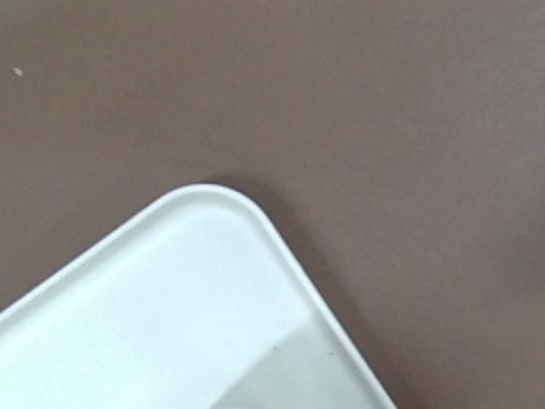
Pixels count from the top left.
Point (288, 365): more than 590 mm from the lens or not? No
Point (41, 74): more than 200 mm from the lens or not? Yes
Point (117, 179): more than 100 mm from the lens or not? Yes
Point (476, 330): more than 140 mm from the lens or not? Yes
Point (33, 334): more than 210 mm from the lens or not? Yes
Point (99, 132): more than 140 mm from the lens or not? Yes
